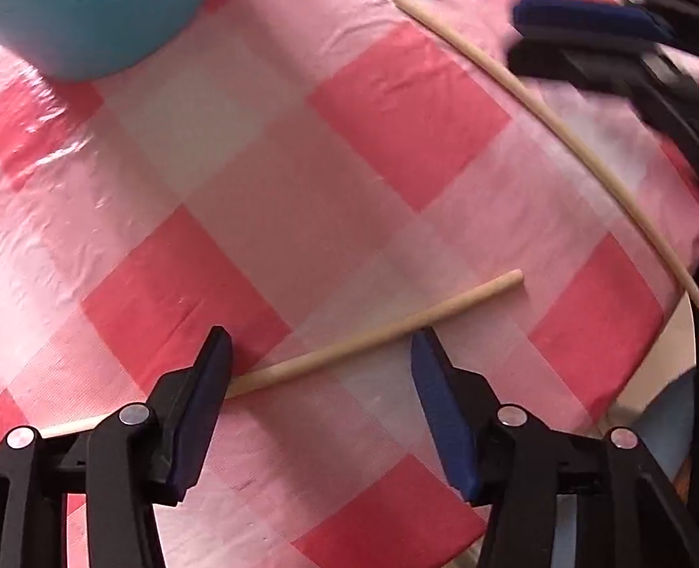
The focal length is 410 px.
does point 453,172 sit further than 9 cm away from the lens
True or false?
true
Point 151,128 is how far from the camera (centimetres)? Roughly is fine. Just the number.
12
What is the depth value of point 393,64 (centimetres)? Roughly is fine. Just the number.
13
Would point 528,69 be farther from the viewpoint than point 520,184? True or false?
false
How far off is point 168,513 from whoever took this picture (centimetres)? Roughly is fine. Just the number.
12
